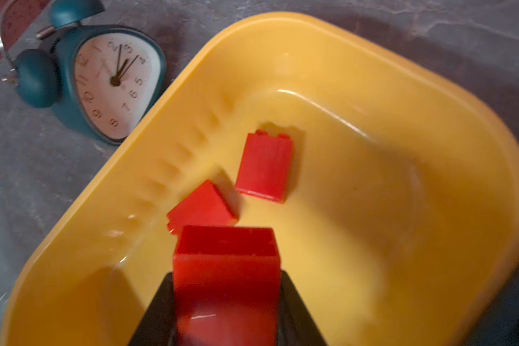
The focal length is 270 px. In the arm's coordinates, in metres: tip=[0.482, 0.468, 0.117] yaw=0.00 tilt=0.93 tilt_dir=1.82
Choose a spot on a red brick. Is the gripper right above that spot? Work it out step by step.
Red brick: at (225, 256)
Spot straight below the gripper: (216, 290)
Error right in the picture ≈ 0.010 m
Error up in the picture ≈ 0.010 m
Picture right, in the arm's axes = (cos(yaw), sin(yaw)) = (cos(0.00), sin(0.00)) = (1.000, 0.000)
Picture up, in the arm's axes = (-sin(yaw), cos(yaw)) = (0.000, 1.000)
Move = error right × picture right + error up × picture up = 0.010 × (1.000, 0.000) + 0.010 × (0.000, 1.000) = (0.010, 0.010) m
Target = tip + move = (0.482, 0.468) + (0.010, 0.010) = (0.492, 0.478) m
Length of the move = √(0.010² + 0.010²) = 0.014 m
Lined up (within 0.02 m)? 0.014 < 0.02, so yes
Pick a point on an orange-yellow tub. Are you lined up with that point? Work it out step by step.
Orange-yellow tub: at (491, 134)
Spot straight below the gripper: (216, 290)
Error right in the picture ≈ 0.108 m
Error up in the picture ≈ 0.052 m
Picture right, in the arm's axes = (cos(yaw), sin(yaw)) = (cos(0.00), sin(0.00)) = (1.000, 0.000)
Picture up, in the arm's axes = (-sin(yaw), cos(yaw)) = (0.000, 1.000)
Move = error right × picture right + error up × picture up = 0.108 × (1.000, 0.000) + 0.052 × (0.000, 1.000) = (0.108, 0.052) m
Target = tip + move = (0.482, 0.468) + (0.108, 0.052) = (0.590, 0.520) m
Length of the move = √(0.108² + 0.052²) = 0.120 m
Lined up (within 0.02 m)? 0.120 ≥ 0.02, so no
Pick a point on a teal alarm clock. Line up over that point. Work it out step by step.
Teal alarm clock: at (106, 80)
Spot straight below the gripper: (216, 290)
Error right in the picture ≈ -0.097 m
Error up in the picture ≈ 0.125 m
Picture right, in the arm's axes = (cos(yaw), sin(yaw)) = (cos(0.00), sin(0.00)) = (1.000, 0.000)
Picture up, in the arm's axes = (-sin(yaw), cos(yaw)) = (0.000, 1.000)
Move = error right × picture right + error up × picture up = -0.097 × (1.000, 0.000) + 0.125 × (0.000, 1.000) = (-0.097, 0.125) m
Target = tip + move = (0.482, 0.468) + (-0.097, 0.125) = (0.385, 0.593) m
Length of the move = √((-0.097)² + 0.125²) = 0.158 m
Lined up already (within 0.02 m)? 0.158 ≥ 0.02, so no
